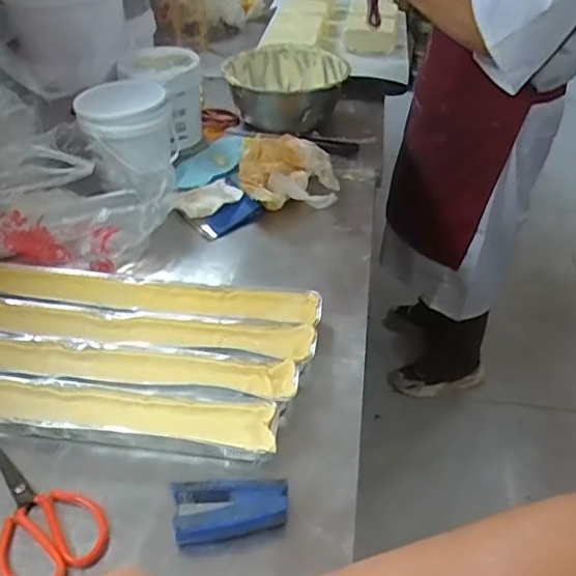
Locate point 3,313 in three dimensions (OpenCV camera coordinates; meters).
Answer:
(-0.394, 0.035, 0.838)

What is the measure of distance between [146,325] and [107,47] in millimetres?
634

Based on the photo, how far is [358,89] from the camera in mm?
1444

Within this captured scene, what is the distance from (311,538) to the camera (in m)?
0.60

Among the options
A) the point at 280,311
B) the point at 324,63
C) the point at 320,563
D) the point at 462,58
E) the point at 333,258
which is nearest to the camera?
the point at 320,563

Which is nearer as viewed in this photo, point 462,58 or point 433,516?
point 462,58

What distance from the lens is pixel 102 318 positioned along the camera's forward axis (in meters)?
0.82

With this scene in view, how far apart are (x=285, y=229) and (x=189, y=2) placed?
89.6 cm

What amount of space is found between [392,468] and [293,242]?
0.74 metres

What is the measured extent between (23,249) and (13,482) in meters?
0.39

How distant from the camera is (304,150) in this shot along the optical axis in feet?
3.69

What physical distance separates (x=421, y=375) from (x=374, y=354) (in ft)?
0.78

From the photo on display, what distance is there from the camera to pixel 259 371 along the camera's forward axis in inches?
29.75

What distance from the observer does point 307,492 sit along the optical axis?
641mm

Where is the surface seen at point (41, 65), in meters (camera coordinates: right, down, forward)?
(-0.489, -0.441, 1.201)

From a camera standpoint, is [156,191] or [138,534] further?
[156,191]

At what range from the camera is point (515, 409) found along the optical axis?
1635 mm

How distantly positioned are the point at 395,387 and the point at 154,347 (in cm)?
113.8

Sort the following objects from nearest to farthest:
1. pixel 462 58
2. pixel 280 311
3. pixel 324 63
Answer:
pixel 280 311 → pixel 462 58 → pixel 324 63

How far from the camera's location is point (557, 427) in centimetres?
159.6

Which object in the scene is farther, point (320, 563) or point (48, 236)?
point (48, 236)

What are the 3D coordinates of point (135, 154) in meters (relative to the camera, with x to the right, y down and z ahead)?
(-0.274, -0.239, 1.085)

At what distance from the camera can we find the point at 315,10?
1.74 meters
